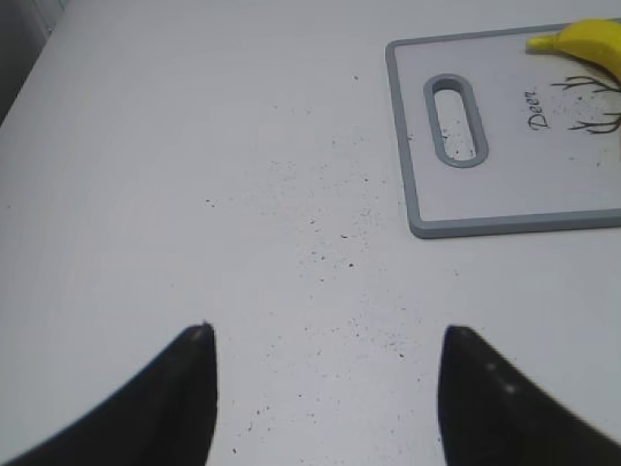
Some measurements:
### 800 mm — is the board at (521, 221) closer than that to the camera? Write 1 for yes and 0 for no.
1

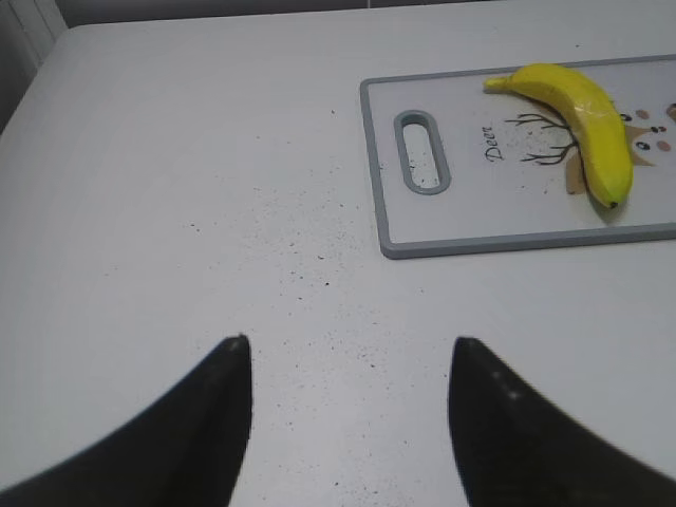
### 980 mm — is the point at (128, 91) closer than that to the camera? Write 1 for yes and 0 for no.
1

